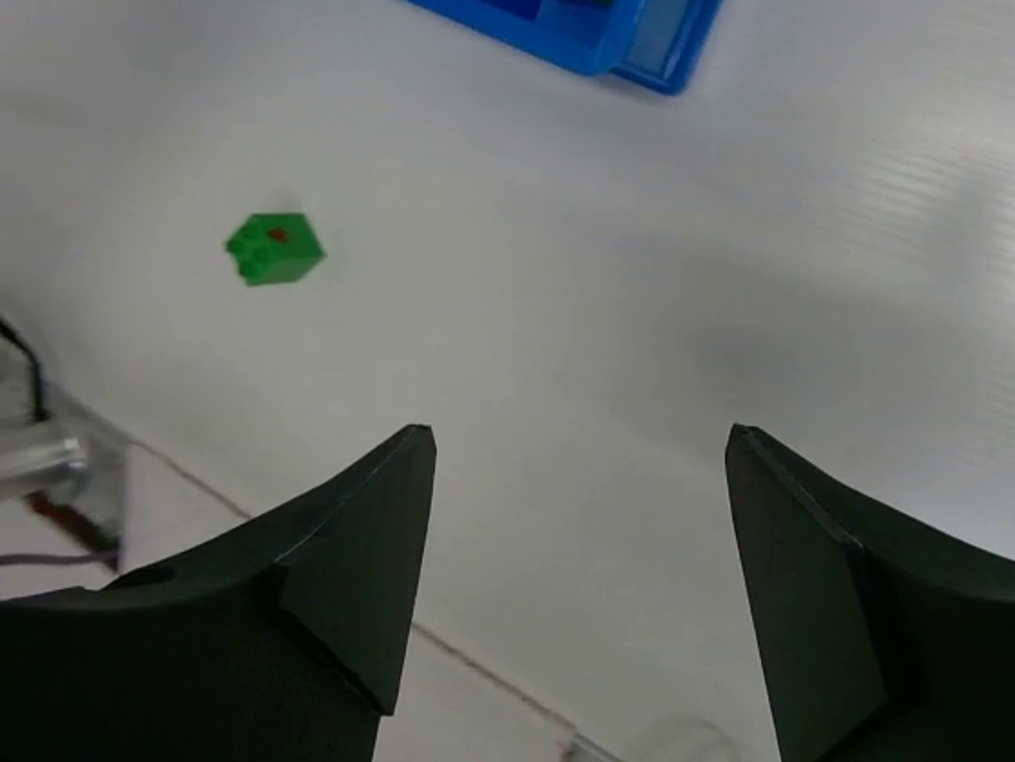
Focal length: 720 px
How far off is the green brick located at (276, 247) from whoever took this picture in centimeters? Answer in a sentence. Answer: It's roughly 41.2 cm from the lens.
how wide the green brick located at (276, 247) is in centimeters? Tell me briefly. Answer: Roughly 4.8 cm.
